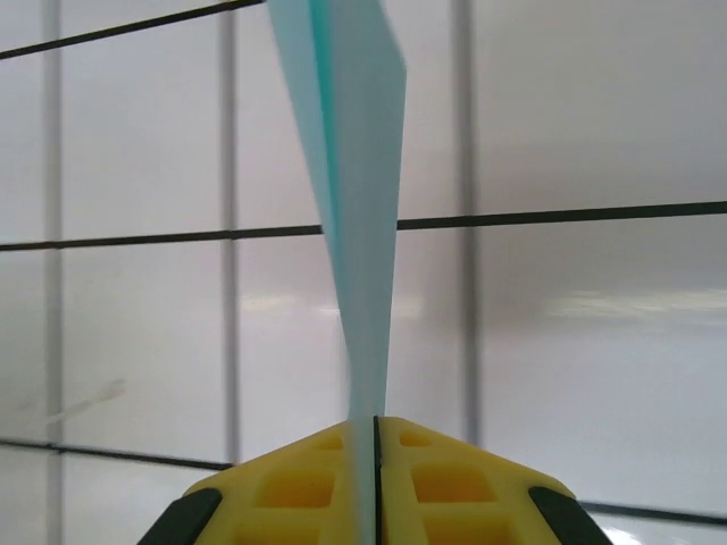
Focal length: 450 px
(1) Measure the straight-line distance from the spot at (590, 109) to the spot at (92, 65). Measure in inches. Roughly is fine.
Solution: 9 in
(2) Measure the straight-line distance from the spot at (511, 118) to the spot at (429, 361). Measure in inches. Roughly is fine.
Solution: 4 in
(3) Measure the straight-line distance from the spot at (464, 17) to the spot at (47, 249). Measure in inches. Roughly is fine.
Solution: 9 in
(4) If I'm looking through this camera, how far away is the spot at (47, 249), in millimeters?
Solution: 222 mm
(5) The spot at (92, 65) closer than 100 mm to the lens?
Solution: no
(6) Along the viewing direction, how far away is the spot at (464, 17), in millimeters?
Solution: 165 mm
